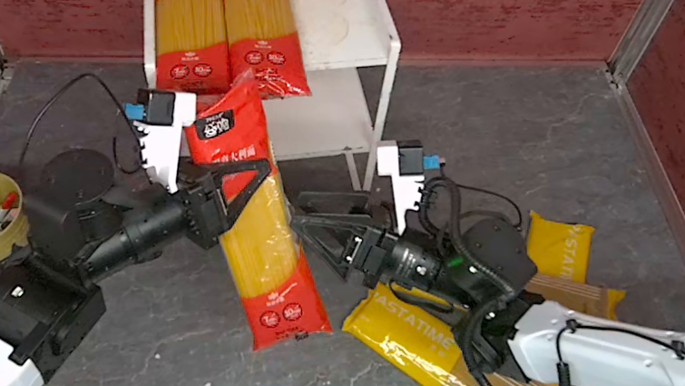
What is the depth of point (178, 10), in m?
0.79
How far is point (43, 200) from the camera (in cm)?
49.4
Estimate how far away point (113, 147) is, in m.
0.59
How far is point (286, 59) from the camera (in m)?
0.74
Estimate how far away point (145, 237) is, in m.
0.58
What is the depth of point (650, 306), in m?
0.94
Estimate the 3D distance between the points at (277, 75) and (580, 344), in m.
0.39
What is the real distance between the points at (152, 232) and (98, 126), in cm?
59.8
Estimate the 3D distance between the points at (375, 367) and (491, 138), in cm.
45.9
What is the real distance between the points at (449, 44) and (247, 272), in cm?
73.6
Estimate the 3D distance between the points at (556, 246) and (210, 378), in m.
0.53
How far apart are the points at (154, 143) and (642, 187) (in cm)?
85.5
